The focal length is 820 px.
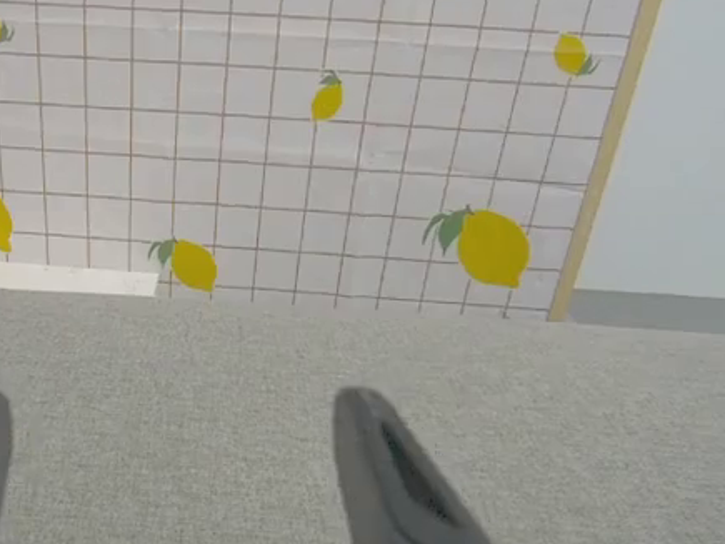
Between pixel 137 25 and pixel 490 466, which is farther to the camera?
pixel 137 25

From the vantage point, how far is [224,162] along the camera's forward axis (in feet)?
2.971

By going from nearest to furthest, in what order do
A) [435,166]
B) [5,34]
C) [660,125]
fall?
[5,34]
[435,166]
[660,125]

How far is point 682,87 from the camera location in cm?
113.8

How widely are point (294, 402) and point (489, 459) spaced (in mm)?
79

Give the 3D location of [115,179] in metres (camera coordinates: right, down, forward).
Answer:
(-0.274, -0.108, 0.895)

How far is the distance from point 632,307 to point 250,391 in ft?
3.267

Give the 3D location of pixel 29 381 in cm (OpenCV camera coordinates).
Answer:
(-14.3, 4.6, 33.0)

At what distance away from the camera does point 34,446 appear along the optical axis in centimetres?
28.9

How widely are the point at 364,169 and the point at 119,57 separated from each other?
0.288 meters

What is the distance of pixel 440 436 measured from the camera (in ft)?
1.119

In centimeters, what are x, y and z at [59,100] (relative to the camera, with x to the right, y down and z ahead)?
(-32.2, -18.9, 85.0)

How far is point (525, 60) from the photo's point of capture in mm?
910

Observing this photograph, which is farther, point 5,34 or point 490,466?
point 5,34

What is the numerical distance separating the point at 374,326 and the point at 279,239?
1.744 ft

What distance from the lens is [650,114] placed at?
114.6 centimetres

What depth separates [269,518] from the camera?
0.905ft

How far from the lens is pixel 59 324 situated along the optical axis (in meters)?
0.386

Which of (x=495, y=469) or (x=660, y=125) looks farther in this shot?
(x=660, y=125)

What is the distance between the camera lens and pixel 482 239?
0.986 meters

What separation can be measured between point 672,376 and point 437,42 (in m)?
0.542

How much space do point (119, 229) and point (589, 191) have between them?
0.514 meters

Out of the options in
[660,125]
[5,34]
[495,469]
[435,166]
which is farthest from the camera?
[660,125]
